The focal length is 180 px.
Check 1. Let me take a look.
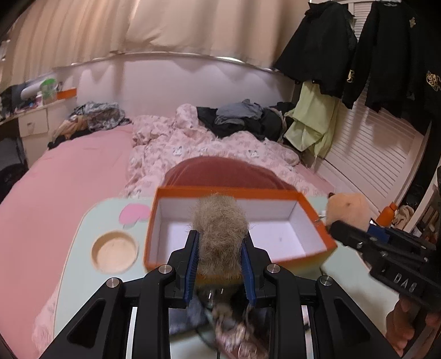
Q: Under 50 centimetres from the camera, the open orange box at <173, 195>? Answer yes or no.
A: yes
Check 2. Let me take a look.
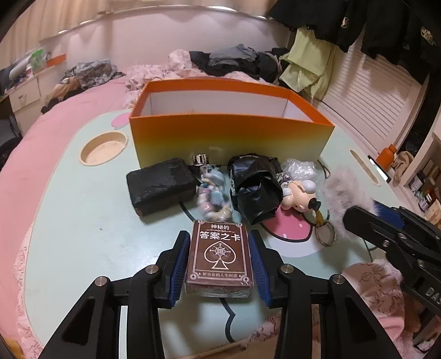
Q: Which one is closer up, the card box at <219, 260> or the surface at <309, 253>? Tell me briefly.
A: The closer one is the card box at <219, 260>.
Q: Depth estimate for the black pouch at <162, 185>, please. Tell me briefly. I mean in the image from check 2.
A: 14.0 centimetres or so.
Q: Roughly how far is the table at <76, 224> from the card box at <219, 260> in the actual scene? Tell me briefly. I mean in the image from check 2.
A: It's about 14.6 centimetres.
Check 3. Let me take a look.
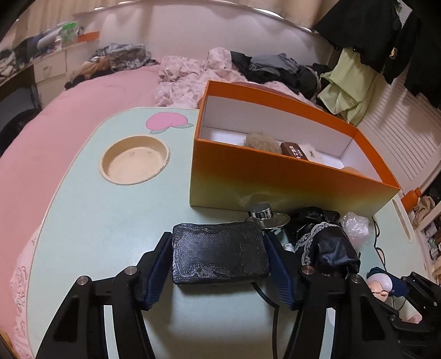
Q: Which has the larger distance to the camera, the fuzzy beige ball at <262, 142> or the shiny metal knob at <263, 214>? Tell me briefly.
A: The fuzzy beige ball is further.
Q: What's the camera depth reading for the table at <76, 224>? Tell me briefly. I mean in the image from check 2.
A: Looks like 12.8 centimetres.
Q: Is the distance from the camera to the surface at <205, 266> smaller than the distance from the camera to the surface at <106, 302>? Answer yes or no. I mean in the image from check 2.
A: no
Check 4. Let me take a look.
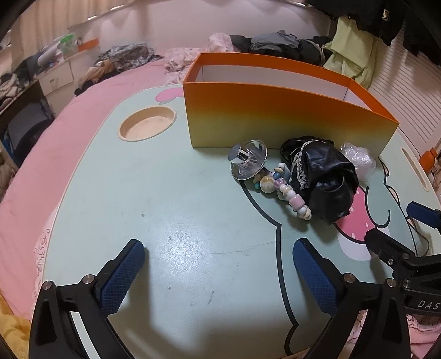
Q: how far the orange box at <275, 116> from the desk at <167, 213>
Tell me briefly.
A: About 11.6 centimetres apart.
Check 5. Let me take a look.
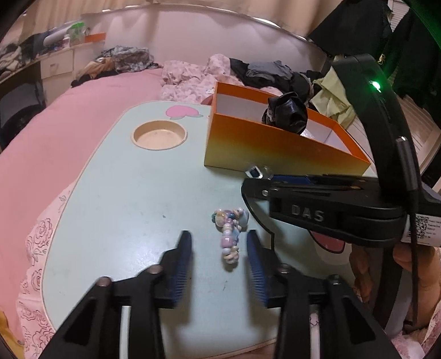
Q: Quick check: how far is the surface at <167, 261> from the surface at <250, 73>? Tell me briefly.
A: 108.8 centimetres or so.
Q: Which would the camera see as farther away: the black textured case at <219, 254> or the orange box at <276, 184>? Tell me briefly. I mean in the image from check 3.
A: It would be the orange box.
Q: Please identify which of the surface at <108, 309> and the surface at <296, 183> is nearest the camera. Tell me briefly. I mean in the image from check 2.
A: The surface at <108, 309> sits closer.
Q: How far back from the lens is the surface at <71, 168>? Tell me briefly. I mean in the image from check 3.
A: 14.5 centimetres, roughly.
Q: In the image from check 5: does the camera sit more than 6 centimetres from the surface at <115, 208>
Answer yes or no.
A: yes
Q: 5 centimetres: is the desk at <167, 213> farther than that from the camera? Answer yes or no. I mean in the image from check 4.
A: yes
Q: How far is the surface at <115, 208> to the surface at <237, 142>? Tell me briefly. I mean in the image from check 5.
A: I get 13.5 centimetres.
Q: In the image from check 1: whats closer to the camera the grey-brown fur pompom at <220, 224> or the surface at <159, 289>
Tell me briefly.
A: The nearer one is the surface at <159, 289>.
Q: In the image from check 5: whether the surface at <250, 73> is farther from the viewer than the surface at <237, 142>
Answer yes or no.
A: yes
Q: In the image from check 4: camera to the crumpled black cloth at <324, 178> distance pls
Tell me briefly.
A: Around 10.4 centimetres.
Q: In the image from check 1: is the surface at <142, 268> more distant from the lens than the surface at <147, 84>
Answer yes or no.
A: no
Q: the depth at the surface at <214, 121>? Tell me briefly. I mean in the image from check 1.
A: I'd say 102.9 centimetres.
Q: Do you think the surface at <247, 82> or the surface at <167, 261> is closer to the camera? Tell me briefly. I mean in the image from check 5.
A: The surface at <167, 261> is the nearer one.
